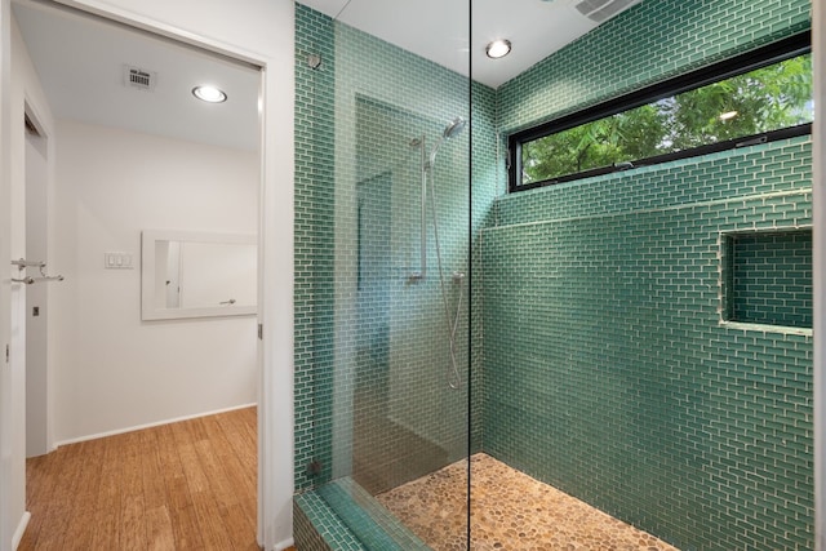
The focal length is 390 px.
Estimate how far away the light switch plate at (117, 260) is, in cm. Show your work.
Edge pixels: (104, 260), (133, 260)
Physical size ≈ 20.7 cm
Apparent size = 133 - 104 = 29 px
Distance from the camera = focal length × physical size / apparent size = 390 × 20.7 / 29 = 278.4 cm
